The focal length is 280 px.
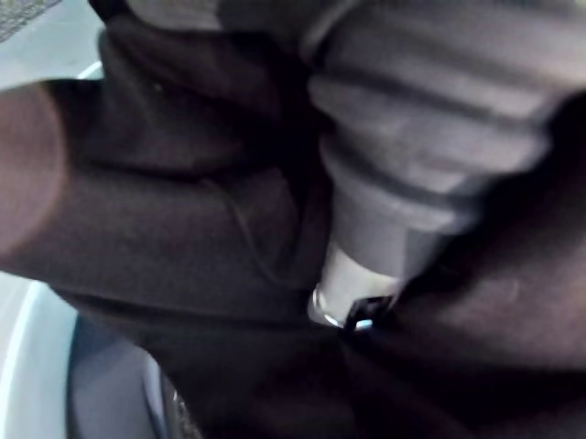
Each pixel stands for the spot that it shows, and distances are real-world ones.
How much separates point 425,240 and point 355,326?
0.113 ft

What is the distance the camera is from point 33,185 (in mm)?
68

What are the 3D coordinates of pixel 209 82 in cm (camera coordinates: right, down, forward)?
(-2.1, -3.4, 6.4)

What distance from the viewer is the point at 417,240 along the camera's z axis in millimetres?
58

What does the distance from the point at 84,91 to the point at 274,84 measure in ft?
0.156

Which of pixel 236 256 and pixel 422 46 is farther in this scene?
pixel 236 256

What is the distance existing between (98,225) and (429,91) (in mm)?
81

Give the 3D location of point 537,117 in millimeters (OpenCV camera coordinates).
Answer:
(38, -18, 44)

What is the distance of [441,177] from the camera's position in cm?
5.0

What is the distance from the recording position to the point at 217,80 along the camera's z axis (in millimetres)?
64

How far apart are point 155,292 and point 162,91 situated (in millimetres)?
51

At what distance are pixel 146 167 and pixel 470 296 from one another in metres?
0.082

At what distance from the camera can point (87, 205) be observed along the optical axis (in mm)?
70

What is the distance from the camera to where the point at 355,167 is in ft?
0.175

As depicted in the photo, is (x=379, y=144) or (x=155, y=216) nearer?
(x=379, y=144)

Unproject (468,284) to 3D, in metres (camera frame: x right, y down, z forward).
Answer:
(0.038, 0.013, 0.062)

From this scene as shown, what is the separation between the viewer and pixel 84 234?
0.237 ft

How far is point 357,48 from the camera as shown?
0.148 ft

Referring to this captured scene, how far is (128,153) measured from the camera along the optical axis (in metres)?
0.069

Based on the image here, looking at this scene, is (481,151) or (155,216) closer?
(481,151)
